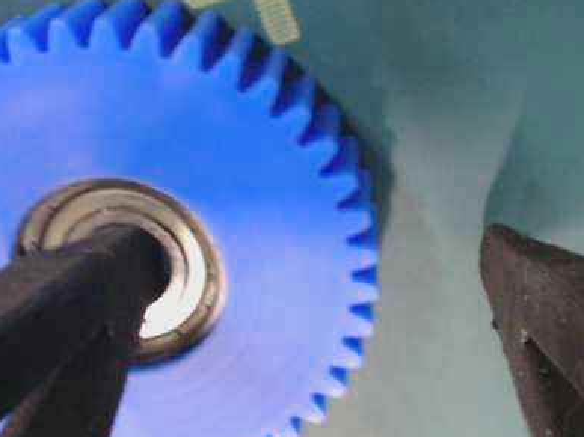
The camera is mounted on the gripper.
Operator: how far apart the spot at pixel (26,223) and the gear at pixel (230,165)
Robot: 0.035 meters
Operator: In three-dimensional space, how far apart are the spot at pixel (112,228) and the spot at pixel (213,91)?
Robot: 0.026 meters
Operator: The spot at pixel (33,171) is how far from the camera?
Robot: 0.154 meters
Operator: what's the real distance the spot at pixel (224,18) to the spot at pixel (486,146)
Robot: 0.049 meters
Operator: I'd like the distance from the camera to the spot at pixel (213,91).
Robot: 0.148 meters
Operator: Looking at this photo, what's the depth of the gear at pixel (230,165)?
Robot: 0.152 meters
